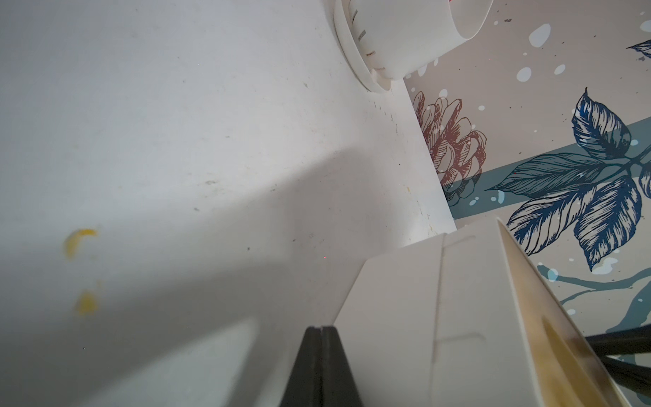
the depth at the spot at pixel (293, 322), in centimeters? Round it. roughly 12 cm
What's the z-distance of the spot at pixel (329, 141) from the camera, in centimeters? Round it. roughly 19 cm
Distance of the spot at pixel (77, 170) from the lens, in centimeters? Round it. roughly 7 cm
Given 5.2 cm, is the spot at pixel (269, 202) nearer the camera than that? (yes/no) no
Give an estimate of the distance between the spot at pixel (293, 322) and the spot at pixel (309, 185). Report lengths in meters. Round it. roughly 0.07 m
